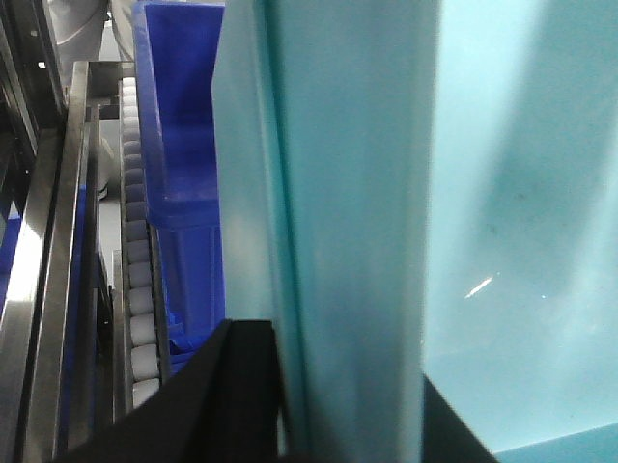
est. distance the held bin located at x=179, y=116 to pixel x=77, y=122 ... 15cm.
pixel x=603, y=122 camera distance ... 20cm.
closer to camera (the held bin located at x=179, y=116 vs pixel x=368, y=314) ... Pixel x=368, y=314.
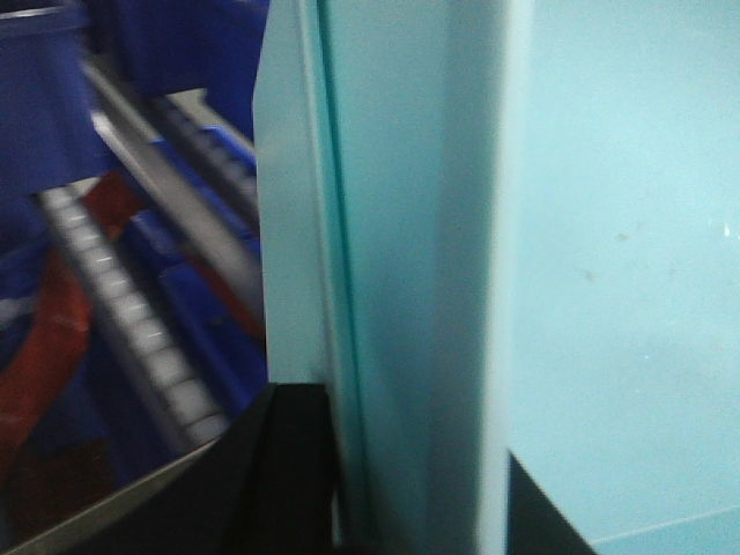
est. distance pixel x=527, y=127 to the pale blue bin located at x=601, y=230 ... 4cm.
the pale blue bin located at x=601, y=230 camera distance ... 17cm.
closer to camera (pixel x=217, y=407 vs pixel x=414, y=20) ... Pixel x=414, y=20.
